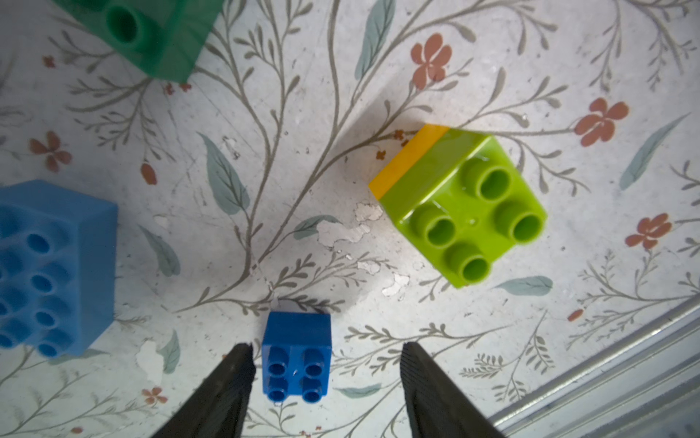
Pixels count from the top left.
Horizontally, the dark-blue square brick is offset from the gripper to the left.
Lining my fingers up with the metal rail takes a sideways move of 16cm to the right.
In the tool frame, the up-or-down offset from the tool line to the dark-blue square brick is 1cm down.
